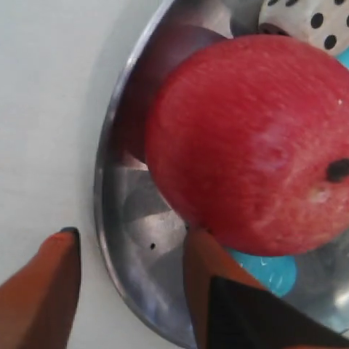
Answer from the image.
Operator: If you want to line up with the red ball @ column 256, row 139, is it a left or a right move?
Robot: Right
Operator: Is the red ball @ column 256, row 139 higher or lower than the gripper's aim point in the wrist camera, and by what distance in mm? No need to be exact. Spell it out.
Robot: Up: forty millimetres
